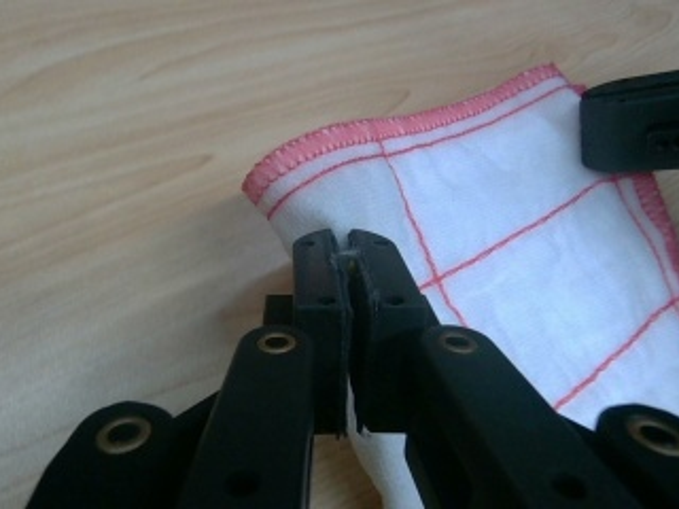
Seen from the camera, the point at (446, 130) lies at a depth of 16.1 cm.
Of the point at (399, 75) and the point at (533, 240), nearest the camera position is the point at (533, 240).
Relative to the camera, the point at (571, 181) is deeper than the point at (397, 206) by 4.3 cm.
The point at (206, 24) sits 20.1 cm from the camera.
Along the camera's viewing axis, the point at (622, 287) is 16.8 cm out.
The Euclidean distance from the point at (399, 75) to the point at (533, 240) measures 10.4 cm.
